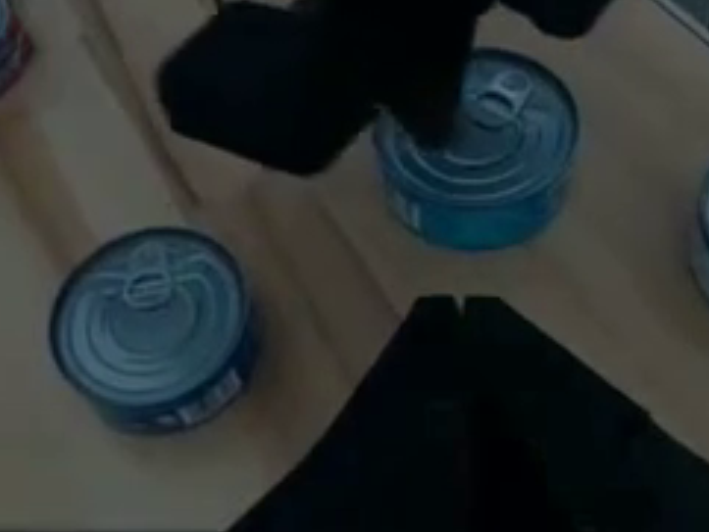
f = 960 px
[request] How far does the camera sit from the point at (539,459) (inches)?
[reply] 2.8 in
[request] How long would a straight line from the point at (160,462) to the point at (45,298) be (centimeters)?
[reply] 10.5 cm
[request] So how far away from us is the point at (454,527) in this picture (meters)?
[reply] 0.063 m
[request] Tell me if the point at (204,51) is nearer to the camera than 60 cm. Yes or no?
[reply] yes
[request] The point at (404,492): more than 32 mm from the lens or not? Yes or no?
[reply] yes
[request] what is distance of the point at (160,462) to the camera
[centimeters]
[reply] 40.5 cm
